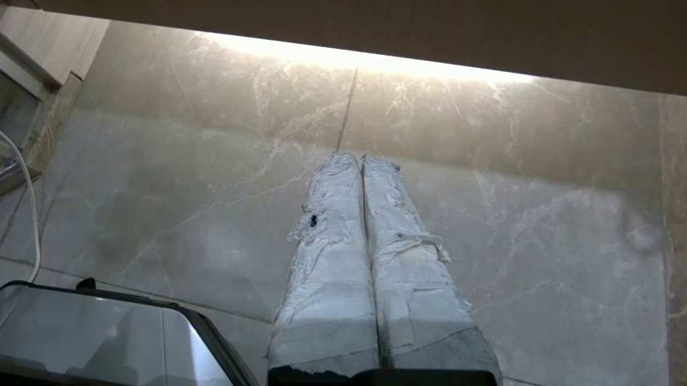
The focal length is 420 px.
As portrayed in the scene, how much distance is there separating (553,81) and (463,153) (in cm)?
23.2

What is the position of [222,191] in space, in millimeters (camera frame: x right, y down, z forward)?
(-225, -3, 784)

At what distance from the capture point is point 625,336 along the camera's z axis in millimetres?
672

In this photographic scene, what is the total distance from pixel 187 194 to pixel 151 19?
30.4 centimetres

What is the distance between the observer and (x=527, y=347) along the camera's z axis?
67.3cm

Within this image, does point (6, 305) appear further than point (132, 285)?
No

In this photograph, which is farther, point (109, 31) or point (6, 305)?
point (109, 31)

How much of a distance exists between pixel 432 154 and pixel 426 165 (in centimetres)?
2.3

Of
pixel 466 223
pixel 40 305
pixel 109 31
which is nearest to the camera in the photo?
pixel 40 305

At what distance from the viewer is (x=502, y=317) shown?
2.262ft

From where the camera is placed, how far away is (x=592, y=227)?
0.731 meters

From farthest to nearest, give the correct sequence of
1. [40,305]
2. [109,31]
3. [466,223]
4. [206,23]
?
[109,31] → [466,223] → [206,23] → [40,305]

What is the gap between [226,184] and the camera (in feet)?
2.585

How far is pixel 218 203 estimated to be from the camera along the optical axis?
777 mm

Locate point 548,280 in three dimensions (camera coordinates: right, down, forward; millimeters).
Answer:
(330, 142, 706)

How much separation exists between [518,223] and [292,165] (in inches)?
16.03

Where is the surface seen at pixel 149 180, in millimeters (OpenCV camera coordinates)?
(-368, -24, 798)

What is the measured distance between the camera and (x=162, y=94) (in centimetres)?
86.1

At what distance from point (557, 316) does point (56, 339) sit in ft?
2.294

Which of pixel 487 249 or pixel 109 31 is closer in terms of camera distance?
pixel 487 249

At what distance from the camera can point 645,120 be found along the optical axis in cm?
79.4

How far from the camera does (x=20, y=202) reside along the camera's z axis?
0.792m

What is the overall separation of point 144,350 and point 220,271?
10.74 inches
